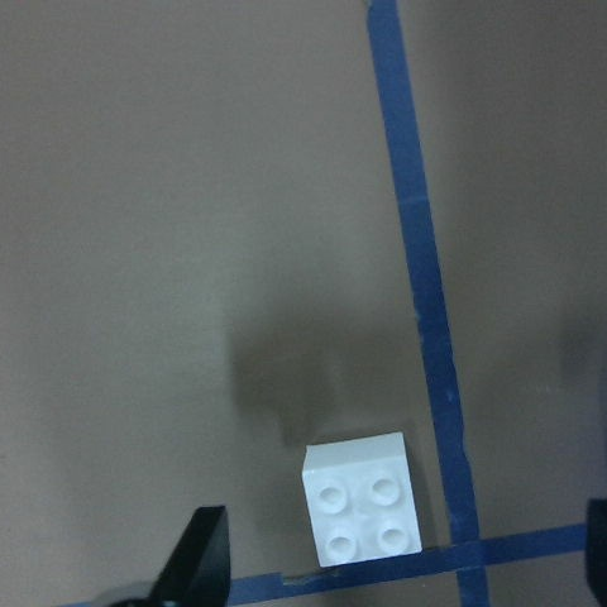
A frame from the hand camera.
Tell me the along-axis distance from the gripper's tips to the block.
=> 0.016 m
How much do the fingers need to go left or right to get in line with the block?
=> Left 0.010 m
